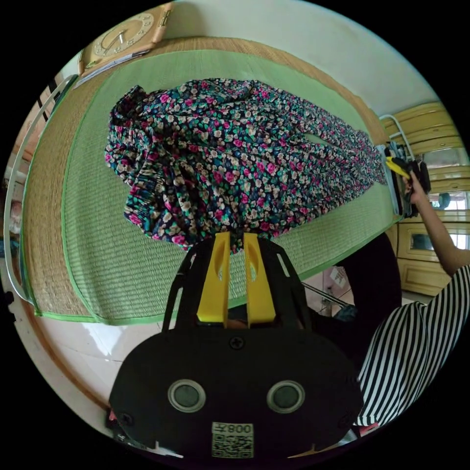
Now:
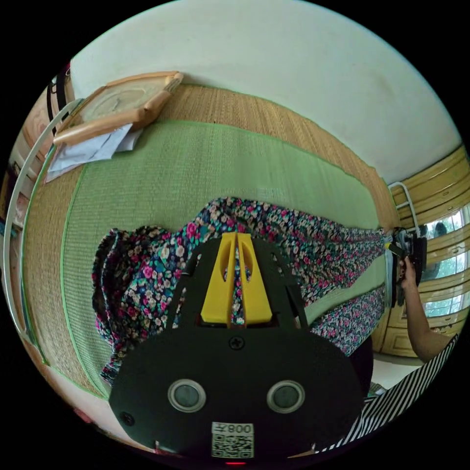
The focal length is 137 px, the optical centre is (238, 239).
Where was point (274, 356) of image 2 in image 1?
on the gripper
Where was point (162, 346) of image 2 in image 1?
on the gripper
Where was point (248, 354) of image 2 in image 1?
on the gripper
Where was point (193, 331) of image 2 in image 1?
on the gripper
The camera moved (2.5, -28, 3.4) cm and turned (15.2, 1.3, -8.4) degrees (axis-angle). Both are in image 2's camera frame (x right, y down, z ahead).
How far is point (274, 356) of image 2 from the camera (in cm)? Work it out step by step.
In image 1: it moves with the camera, so can't triangulate
Depth ≈ 4.2 cm
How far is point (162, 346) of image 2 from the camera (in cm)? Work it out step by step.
In image 1: it moves with the camera, so can't triangulate
Depth ≈ 4.2 cm
